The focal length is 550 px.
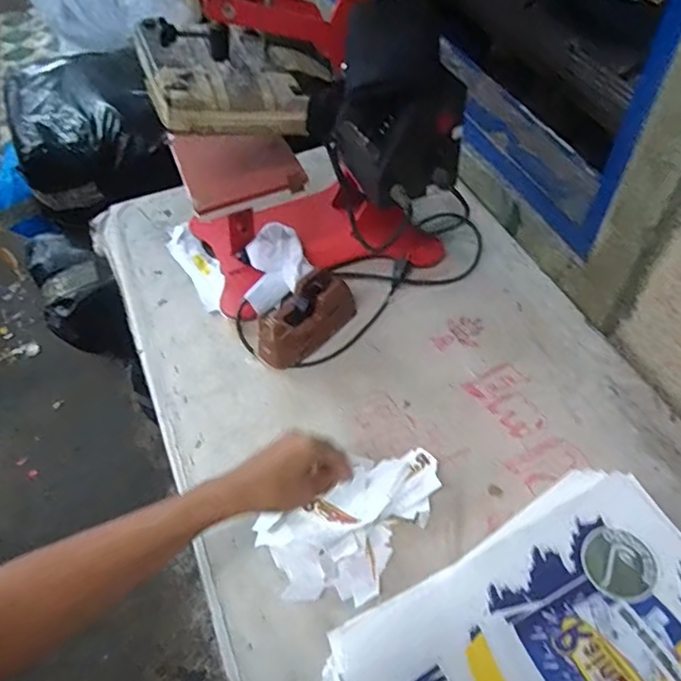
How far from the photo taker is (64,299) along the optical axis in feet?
4.312

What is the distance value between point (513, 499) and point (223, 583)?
1.147 feet

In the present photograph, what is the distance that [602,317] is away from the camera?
0.787m

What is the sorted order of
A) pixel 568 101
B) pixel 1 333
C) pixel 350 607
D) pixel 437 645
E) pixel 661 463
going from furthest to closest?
pixel 1 333 → pixel 568 101 → pixel 661 463 → pixel 350 607 → pixel 437 645

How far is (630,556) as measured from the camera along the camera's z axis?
552 millimetres

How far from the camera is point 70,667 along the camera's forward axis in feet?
4.128

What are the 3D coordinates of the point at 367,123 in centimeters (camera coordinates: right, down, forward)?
(3.4, -25.9, 67.2)

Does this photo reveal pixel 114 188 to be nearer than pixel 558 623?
No

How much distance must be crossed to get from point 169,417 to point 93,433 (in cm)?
109.0

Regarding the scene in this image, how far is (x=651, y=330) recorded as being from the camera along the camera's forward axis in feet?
2.415

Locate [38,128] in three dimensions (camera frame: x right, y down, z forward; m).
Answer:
(-0.673, -0.471, 1.290)

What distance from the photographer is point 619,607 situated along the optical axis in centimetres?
52.1

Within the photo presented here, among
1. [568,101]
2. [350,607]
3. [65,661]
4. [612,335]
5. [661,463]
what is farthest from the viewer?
[568,101]

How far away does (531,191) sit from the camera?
886mm

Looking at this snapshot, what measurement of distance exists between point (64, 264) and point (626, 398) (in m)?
1.209

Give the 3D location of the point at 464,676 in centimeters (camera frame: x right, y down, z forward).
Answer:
(11.7, 31.6, 49.7)

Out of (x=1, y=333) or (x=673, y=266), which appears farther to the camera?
(x=1, y=333)

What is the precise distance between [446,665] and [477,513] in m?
0.180

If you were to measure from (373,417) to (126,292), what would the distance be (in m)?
0.489

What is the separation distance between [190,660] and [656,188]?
4.307ft

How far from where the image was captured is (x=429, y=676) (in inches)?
19.61

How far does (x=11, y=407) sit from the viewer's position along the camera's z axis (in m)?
1.814
